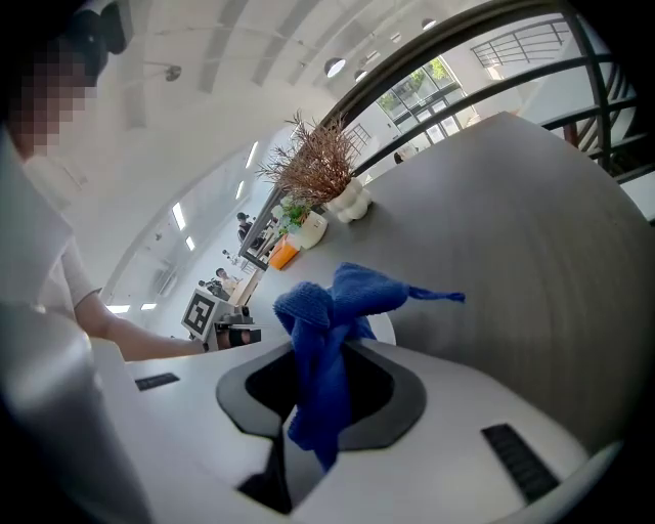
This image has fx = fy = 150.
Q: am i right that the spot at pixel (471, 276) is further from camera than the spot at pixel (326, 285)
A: no
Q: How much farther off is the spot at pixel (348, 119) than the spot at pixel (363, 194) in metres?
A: 0.056
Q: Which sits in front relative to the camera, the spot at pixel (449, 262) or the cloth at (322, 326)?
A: cloth at (322, 326)
